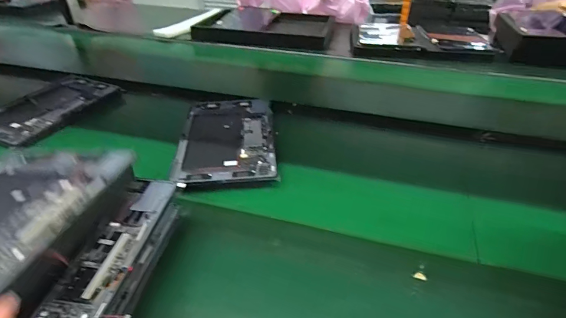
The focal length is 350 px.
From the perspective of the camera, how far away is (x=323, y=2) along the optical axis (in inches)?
46.31

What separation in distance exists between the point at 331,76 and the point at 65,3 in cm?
93.6

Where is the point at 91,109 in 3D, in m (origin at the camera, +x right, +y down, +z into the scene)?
(-0.429, -0.113, 0.796)

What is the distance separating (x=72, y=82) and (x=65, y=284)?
65.8 centimetres

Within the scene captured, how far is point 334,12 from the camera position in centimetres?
123.1

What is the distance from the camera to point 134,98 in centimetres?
85.1

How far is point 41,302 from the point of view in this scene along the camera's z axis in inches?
12.87

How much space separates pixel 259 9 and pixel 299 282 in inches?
47.68

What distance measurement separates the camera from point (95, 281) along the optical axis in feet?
1.10

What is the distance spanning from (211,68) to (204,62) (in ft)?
0.09

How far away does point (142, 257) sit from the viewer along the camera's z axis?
0.37 m

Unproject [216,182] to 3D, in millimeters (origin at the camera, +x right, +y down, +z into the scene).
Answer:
(-100, 36, 526)

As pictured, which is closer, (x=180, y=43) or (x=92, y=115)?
(x=92, y=115)

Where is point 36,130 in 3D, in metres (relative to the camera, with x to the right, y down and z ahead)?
(-0.489, -0.057, 0.708)

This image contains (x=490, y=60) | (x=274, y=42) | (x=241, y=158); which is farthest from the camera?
(x=274, y=42)

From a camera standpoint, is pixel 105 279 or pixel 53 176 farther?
pixel 53 176

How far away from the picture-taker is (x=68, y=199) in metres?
0.34

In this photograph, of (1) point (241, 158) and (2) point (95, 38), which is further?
(2) point (95, 38)

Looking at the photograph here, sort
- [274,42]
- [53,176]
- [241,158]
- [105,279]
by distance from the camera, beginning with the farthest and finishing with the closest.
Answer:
1. [274,42]
2. [241,158]
3. [53,176]
4. [105,279]

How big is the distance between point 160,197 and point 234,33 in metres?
0.81

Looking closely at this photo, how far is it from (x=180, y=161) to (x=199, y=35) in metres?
0.65

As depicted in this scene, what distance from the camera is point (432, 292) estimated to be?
1.323ft

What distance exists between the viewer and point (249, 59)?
1210 millimetres
